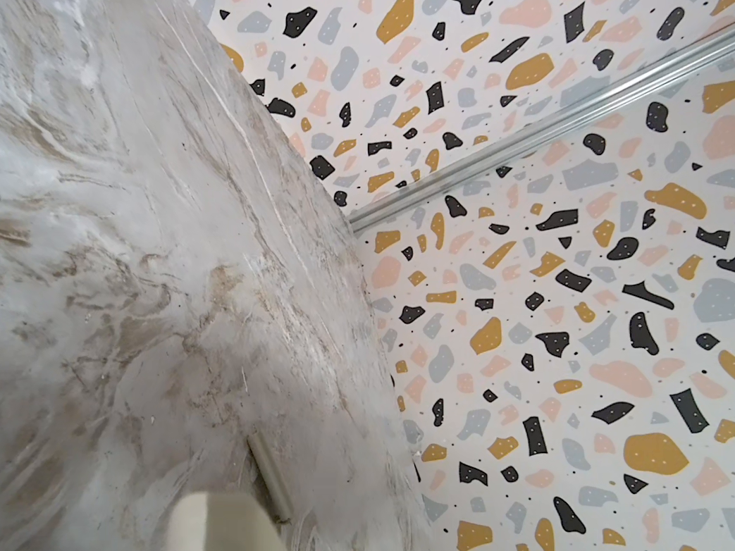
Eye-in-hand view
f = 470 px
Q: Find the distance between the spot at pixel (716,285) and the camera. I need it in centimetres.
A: The camera is 81 cm from the spot at pixel (716,285).
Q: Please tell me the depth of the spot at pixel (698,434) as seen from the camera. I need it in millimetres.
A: It's roughly 752 mm from the lens.
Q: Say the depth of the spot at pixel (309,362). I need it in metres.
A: Looks like 0.46 m.
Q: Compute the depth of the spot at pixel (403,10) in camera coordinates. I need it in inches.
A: About 26 in from the camera.
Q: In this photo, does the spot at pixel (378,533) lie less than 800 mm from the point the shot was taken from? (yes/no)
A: yes
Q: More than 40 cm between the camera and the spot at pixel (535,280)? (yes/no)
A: yes
